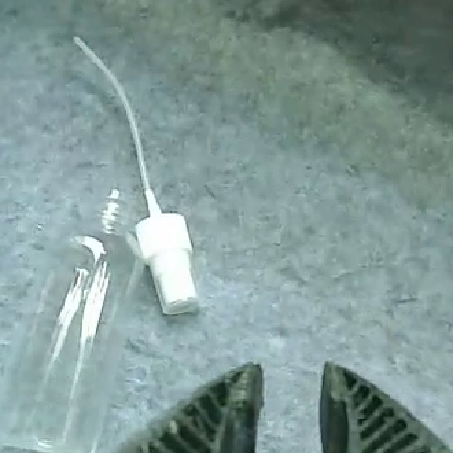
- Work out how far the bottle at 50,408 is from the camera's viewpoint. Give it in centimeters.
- 26.7 cm
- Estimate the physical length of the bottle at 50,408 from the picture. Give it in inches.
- 4.8 in
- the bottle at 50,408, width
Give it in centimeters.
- 4.2 cm
